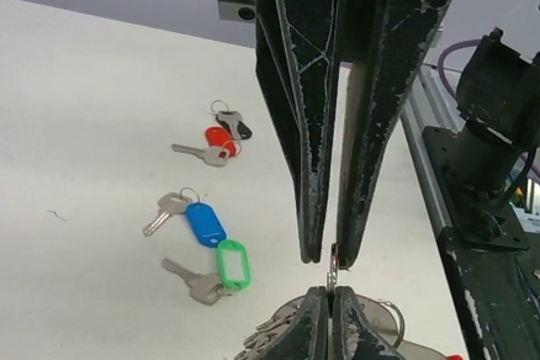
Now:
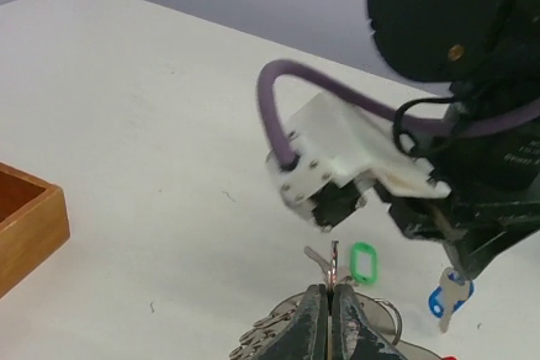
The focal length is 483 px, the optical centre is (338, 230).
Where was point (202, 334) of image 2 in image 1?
out of view
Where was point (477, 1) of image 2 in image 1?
moved
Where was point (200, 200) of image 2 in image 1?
[17, 228]
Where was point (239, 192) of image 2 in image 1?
[70, 209]
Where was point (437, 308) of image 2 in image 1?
hidden
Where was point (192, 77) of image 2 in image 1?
out of view
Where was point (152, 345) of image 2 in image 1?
out of view
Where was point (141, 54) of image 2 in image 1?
out of view
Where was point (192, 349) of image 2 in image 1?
out of view
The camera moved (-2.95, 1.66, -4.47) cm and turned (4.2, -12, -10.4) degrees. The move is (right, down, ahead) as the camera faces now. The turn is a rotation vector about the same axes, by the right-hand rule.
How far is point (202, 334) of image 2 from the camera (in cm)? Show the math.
Match in image 1: out of view, so can't triangulate
Depth ~ 32.1 cm
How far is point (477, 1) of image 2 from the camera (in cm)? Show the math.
Match in image 1: it moved, so can't triangulate
Depth ~ 13.7 cm
